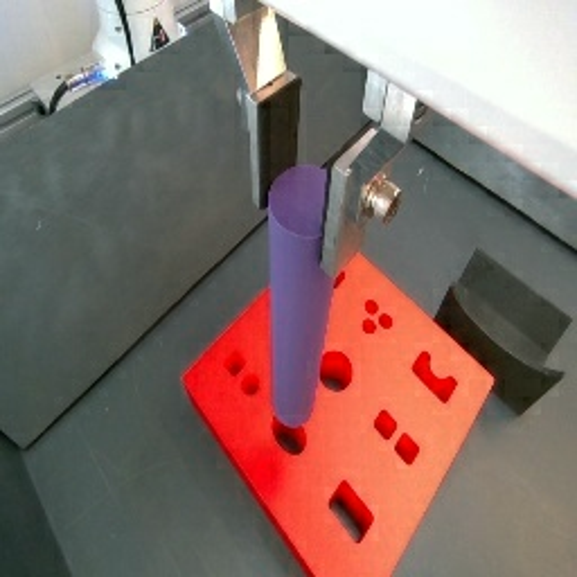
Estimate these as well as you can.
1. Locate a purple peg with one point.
[300, 305]
